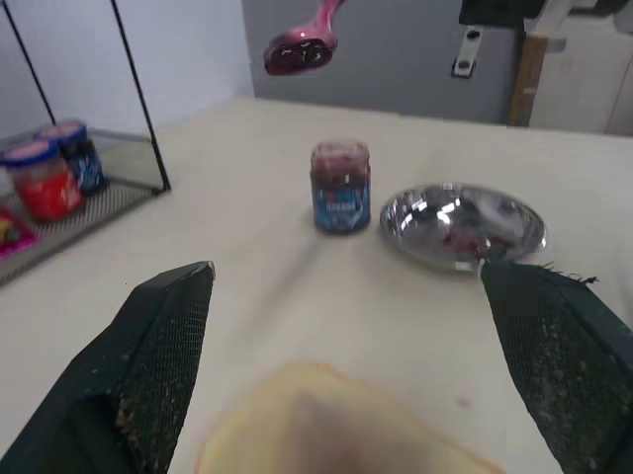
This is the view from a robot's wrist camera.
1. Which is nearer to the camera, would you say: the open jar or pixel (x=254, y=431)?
Pixel (x=254, y=431).
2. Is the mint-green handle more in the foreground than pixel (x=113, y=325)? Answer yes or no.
No mint-green handle visible.
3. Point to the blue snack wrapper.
Blue snack wrapper not found.
